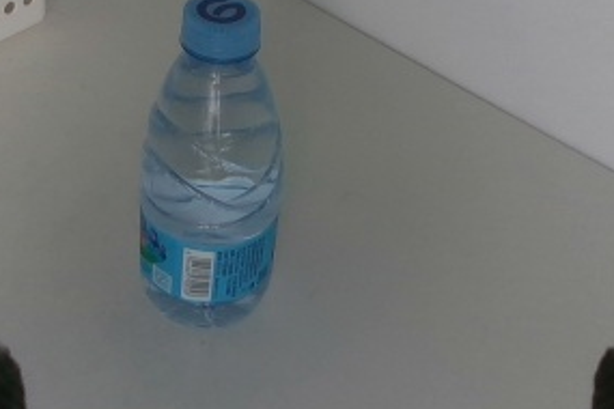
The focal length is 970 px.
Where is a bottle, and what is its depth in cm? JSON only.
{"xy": [210, 151], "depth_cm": 40.5}
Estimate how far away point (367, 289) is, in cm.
50.5
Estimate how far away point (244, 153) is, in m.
0.409
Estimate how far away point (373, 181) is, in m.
0.573
